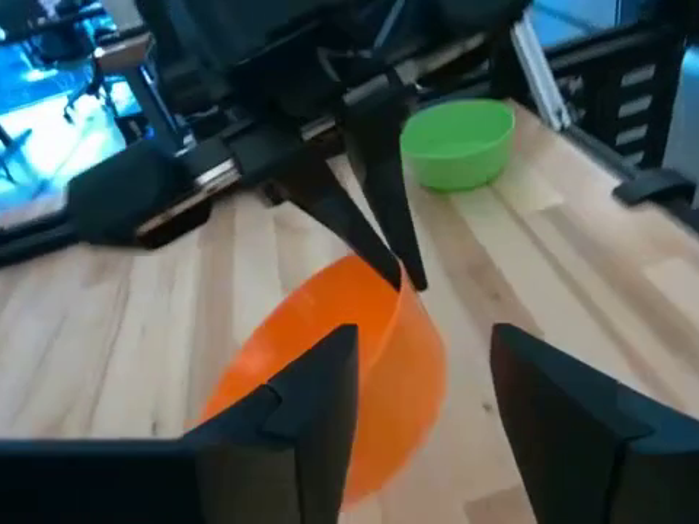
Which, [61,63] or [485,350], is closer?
[485,350]

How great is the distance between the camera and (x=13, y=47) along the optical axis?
386.1 centimetres

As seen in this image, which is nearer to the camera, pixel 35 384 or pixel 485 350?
pixel 485 350

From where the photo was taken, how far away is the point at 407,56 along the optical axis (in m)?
0.18

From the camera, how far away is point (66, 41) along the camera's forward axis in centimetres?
390.6

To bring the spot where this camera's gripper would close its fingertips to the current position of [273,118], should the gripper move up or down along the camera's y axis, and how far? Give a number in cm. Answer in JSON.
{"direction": "up", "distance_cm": 7.3}

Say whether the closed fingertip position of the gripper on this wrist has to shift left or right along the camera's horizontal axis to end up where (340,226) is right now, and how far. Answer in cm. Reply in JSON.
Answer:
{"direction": "left", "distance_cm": 2.2}

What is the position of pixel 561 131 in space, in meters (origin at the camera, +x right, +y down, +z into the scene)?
(0.231, -0.142, 0.497)

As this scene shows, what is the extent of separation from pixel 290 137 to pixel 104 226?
0.07 metres

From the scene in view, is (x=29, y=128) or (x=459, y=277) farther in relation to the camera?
(x=29, y=128)

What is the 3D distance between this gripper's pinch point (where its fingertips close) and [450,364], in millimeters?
216

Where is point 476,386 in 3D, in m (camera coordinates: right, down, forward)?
(0.081, 0.079, 0.294)

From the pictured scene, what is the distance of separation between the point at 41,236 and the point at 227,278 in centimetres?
31.9

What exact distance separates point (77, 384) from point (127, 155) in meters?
0.31

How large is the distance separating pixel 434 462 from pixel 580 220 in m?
0.24

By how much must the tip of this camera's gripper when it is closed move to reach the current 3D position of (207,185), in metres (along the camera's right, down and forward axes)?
(-0.075, -0.051, 0.085)

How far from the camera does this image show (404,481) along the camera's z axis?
262mm

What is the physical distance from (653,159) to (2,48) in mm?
4717

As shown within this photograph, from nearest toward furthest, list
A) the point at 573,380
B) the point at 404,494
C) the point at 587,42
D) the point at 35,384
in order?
the point at 573,380 < the point at 404,494 < the point at 35,384 < the point at 587,42

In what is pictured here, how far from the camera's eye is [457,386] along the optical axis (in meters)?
0.30

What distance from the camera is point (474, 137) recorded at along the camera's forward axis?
0.51 meters

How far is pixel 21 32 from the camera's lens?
12.394ft

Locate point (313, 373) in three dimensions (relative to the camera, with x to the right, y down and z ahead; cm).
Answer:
(-0.6, 1.9, 8.0)

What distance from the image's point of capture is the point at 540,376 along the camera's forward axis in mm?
77

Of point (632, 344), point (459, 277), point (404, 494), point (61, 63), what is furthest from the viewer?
point (61, 63)

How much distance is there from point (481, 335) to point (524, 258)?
3.32 inches

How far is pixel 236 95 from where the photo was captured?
0.17 metres
